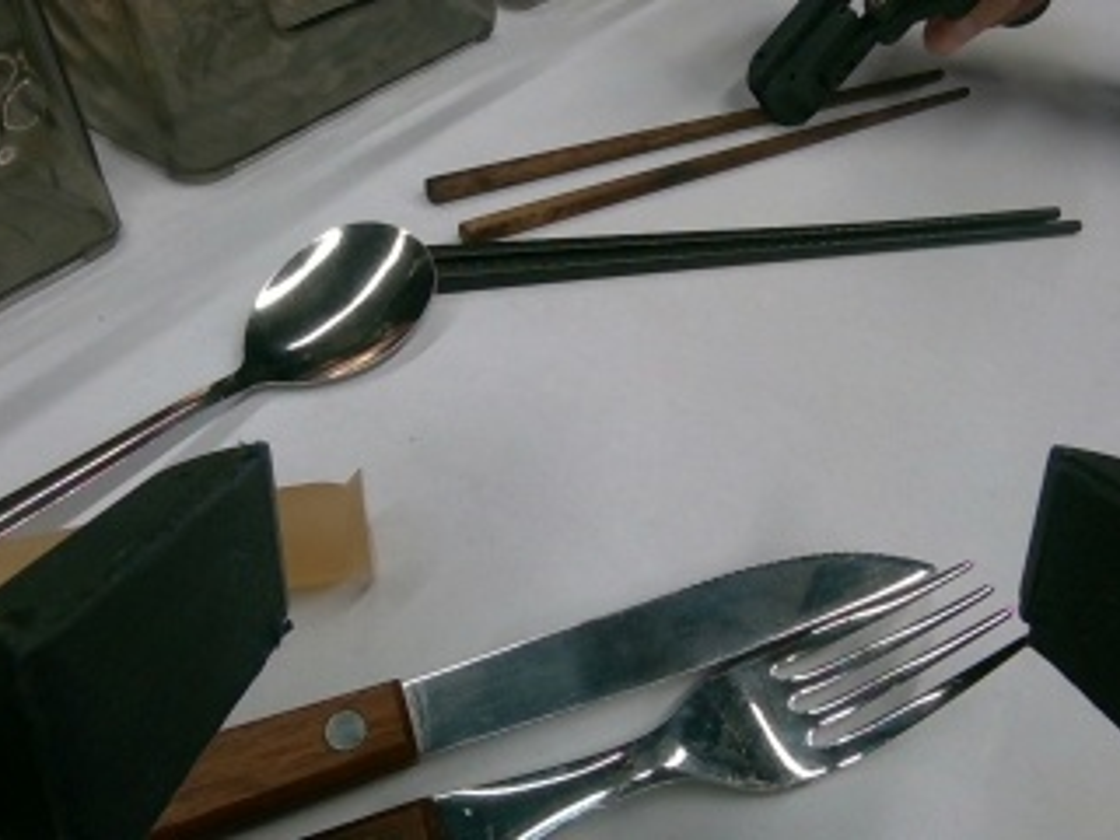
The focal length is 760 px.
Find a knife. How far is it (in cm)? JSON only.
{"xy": [351, 740], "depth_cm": 11.8}
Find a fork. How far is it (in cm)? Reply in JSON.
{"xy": [747, 740], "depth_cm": 12.8}
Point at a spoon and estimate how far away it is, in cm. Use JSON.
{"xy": [341, 306], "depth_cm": 17.5}
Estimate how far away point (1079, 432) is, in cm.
19.8
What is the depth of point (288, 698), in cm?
12.6
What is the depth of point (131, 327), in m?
0.175
